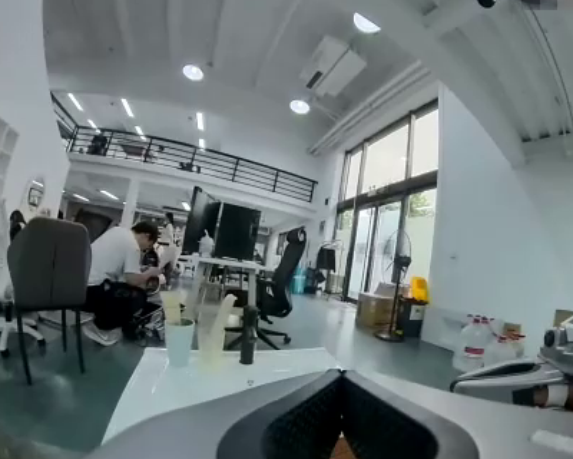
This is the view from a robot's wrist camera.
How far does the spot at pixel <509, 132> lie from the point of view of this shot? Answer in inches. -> around 54 in
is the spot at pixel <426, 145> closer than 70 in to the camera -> no
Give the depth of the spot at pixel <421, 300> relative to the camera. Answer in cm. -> around 242 cm
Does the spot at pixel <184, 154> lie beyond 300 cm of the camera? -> yes
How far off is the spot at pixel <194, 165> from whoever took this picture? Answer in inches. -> around 238 in
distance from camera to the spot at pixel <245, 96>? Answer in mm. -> around 6078 mm
